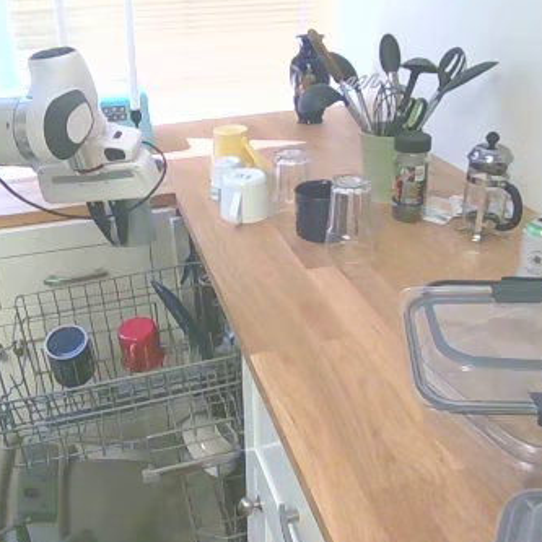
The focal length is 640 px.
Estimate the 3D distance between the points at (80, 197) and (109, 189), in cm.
5.7
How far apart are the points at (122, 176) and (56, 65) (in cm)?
20.5
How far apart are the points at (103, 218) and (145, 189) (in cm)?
11.0
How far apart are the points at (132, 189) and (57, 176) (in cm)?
12.6
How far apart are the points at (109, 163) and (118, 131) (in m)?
0.055
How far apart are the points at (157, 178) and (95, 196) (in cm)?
10.8
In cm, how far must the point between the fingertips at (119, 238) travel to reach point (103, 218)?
5.4
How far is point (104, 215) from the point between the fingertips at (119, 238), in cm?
5.9
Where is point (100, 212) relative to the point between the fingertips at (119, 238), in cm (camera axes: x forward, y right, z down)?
-4.2, -2.6, -4.5
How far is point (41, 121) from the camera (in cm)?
84.0
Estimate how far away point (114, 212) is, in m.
1.063
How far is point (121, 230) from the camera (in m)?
1.085
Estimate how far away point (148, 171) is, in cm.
99.6
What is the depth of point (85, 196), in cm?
104.4
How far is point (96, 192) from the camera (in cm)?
103.6
